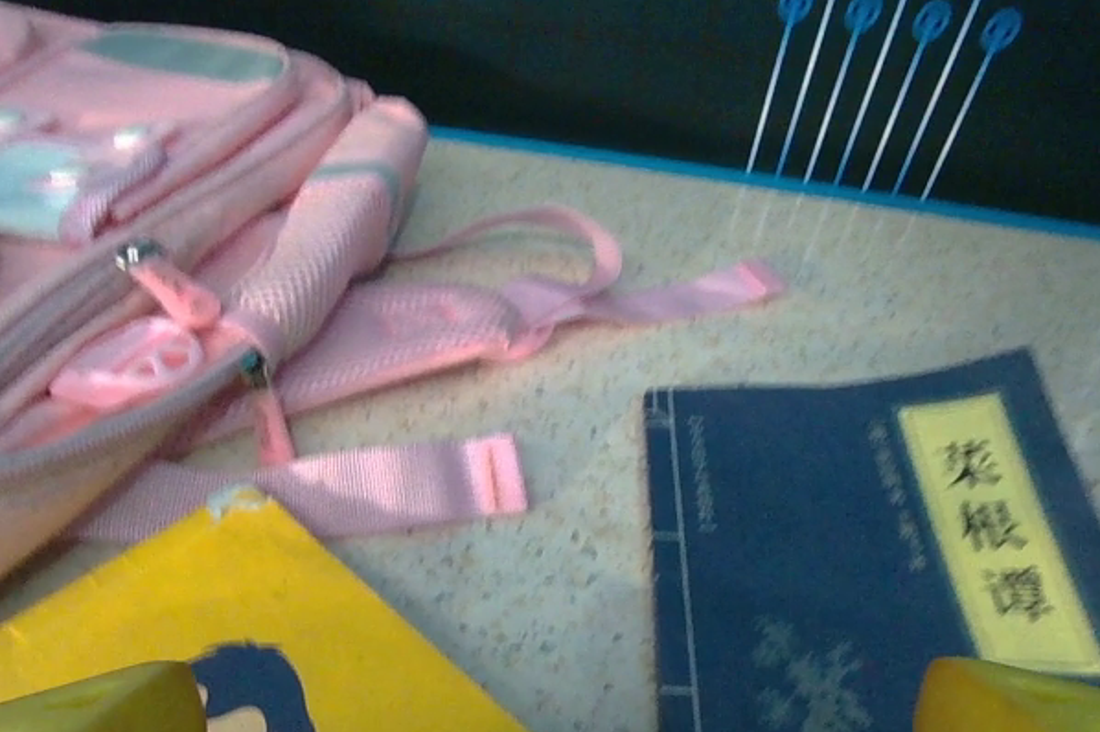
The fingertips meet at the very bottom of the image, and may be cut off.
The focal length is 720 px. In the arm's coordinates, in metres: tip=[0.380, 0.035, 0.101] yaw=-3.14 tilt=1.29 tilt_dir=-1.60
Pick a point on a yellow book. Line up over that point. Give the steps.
Yellow book: at (287, 720)
Going straight down, the gripper lands: below the image
Offset right in the image: about -0.055 m
Offset up in the image: about 0.031 m
Image right, in the arm's axes = (cos(yaw), sin(yaw)) = (cos(-3.14), sin(-3.14)) = (-1.000, -0.002)
Image up, in the arm's axes = (-sin(yaw), cos(yaw)) = (0.002, -1.000)
Move = offset right * image right + offset up * image up = -0.055 * (-1.000, -0.002) + 0.031 * (0.002, -1.000) = (0.055, -0.031) m
Target = tip + move = (0.380, 0.035) + (0.055, -0.031) = (0.435, 0.004) m
Distance to move = sqrt(0.055^2 + (-0.031)^2) = 0.063 m
Lined up before moving (within 0.02 m)? 0.063 >= 0.02, so no
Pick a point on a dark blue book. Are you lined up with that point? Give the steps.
Dark blue book: at (858, 609)
Going straight down, the gripper lands: below the image
Offset right in the image: about 0.092 m
Offset up in the image: about 0.069 m
Image right, in the arm's axes = (cos(yaw), sin(yaw)) = (cos(-3.14), sin(-3.14)) = (-1.000, -0.002)
Image up, in the arm's axes = (-sin(yaw), cos(yaw)) = (0.002, -1.000)
Move = offset right * image right + offset up * image up = 0.092 * (-1.000, -0.002) + 0.069 * (0.002, -1.000) = (-0.092, -0.069) m
Target = tip + move = (0.380, 0.035) + (-0.092, -0.069) = (0.288, -0.034) m
Distance to move = sqrt((-0.092)^2 + (-0.069)^2) = 0.115 m
Lined up (within 0.02 m)? 0.115 >= 0.02, so no
